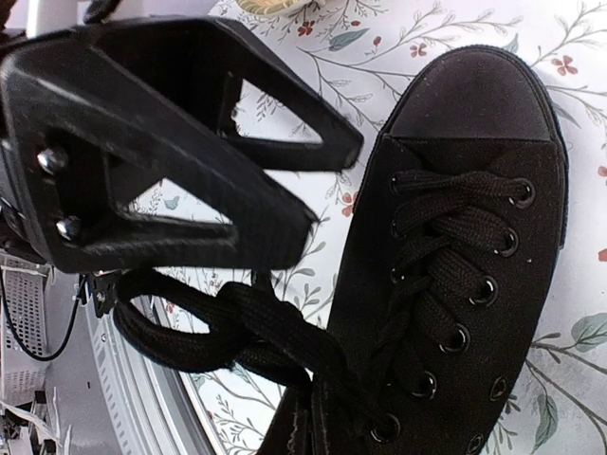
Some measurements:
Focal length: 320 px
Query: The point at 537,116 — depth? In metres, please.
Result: 0.09 metres
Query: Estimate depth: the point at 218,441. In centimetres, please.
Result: 18 centimetres
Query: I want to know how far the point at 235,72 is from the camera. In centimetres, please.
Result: 11 centimetres
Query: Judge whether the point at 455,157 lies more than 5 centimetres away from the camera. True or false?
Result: True
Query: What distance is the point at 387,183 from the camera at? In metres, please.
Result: 0.12 metres
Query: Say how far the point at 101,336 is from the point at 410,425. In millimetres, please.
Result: 350 millimetres
